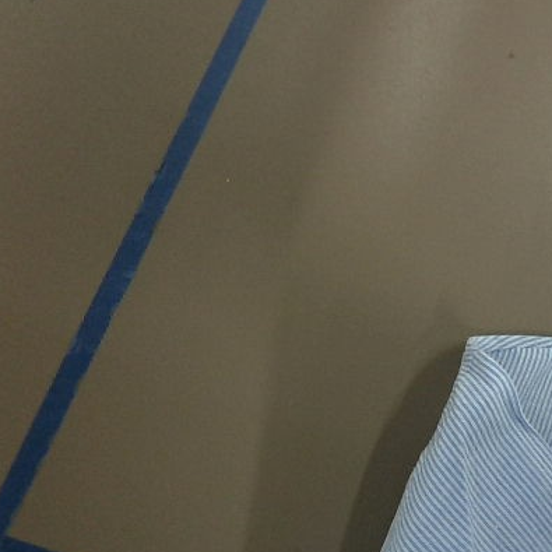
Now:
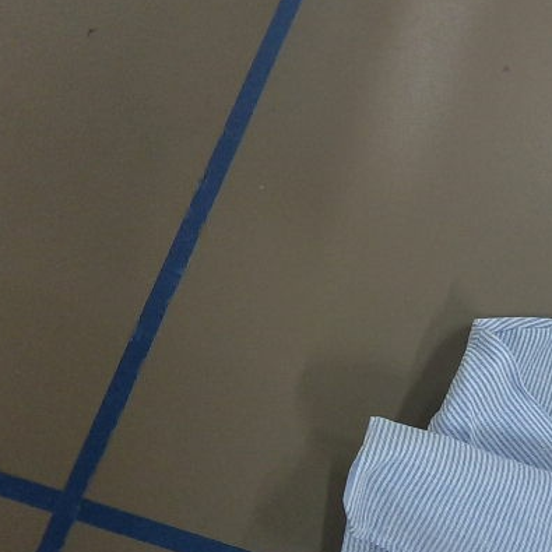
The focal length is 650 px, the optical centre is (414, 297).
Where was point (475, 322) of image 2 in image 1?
[470, 340]
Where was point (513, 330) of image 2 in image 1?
[512, 350]
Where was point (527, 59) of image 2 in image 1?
[535, 44]
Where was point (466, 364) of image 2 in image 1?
[457, 389]
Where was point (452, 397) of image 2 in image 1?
[442, 428]
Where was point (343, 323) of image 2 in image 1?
[317, 337]
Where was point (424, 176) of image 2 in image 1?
[415, 172]
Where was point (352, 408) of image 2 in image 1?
[326, 434]
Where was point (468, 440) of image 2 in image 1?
[462, 481]
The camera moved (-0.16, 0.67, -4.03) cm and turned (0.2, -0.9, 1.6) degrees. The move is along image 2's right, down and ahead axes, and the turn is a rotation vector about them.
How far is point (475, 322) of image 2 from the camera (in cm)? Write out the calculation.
Same point in image 1: (470, 340)
Lens distortion: small
With the camera's turn undone = (470, 340) rotated by (-0.2, 0.9, -1.6) degrees = (482, 341)
Shift in y = 341 − 322 = 19 px
Pixels from centre = 341 − 297 = 44 px
Depth = (focal length × move down − pixels from centre × move ahead) / shift = (650 × 0.67 − 44 × (-4.03)) / 19 = (435.5 − (-177.32)) / 19 = 612.82 / 19 = 32.3 cm
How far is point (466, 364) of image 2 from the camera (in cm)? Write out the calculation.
Same point in image 1: (457, 389)
Lens distortion: small
With the camera's turn undone = (457, 389) rotated by (-0.2, 0.9, -1.6) degrees = (470, 390)
Shift in y = 390 − 364 = 26 px
Pixels from centre = 390 − 297 = 93 px
Depth = (focal length × move down − pixels from centre × move ahead) / shift = (650 × 0.67 − 93 × (-4.03)) / 26 = (435.5 − (-374.79)) / 26 = 810.29 / 26 = 31.2 cm
